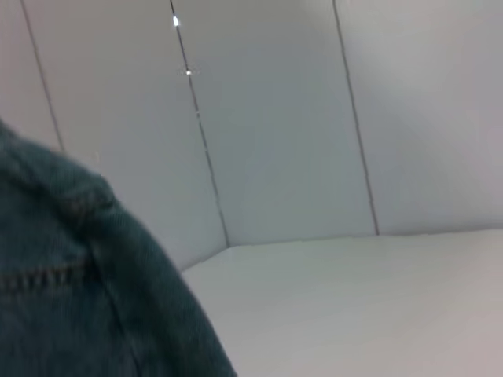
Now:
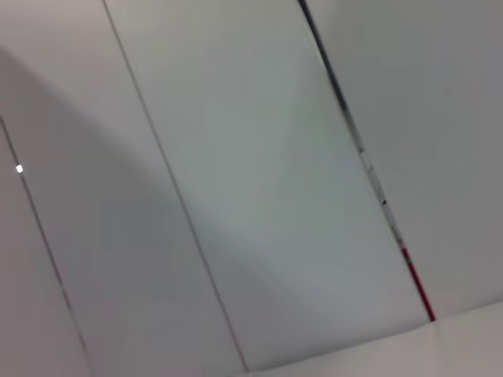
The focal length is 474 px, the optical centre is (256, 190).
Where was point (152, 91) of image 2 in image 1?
out of view
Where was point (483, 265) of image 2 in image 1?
out of view
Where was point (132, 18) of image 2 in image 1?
out of view
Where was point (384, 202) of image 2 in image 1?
out of view
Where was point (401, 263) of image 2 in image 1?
out of view
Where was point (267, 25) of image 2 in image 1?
out of view
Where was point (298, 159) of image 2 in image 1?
out of view
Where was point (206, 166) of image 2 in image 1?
out of view
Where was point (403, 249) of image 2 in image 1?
out of view
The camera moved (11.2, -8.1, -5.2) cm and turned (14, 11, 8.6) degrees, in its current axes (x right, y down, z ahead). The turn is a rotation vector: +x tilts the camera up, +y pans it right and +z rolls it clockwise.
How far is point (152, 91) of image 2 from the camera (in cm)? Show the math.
Match in image 1: out of view, so can't triangulate
Depth by eye: about 78.7 cm
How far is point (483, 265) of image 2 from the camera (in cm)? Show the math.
Match in image 1: out of view, so can't triangulate
Depth by eye: about 69.6 cm
